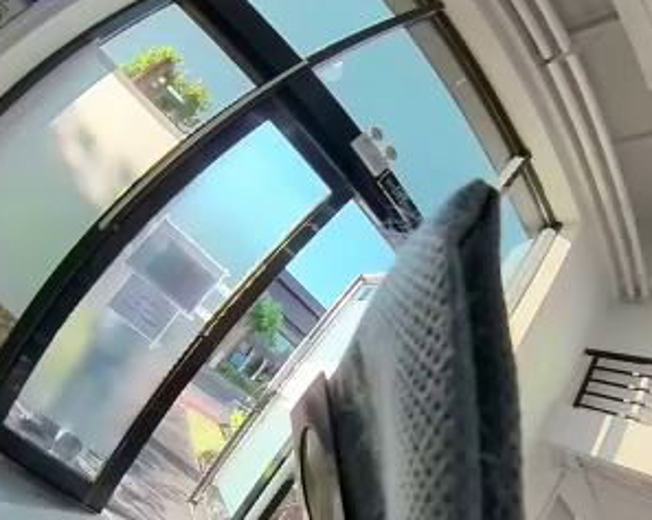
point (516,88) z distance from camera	2.62m
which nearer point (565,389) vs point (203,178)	point (203,178)
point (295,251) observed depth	1.92m
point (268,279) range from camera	1.82m
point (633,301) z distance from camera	2.90m
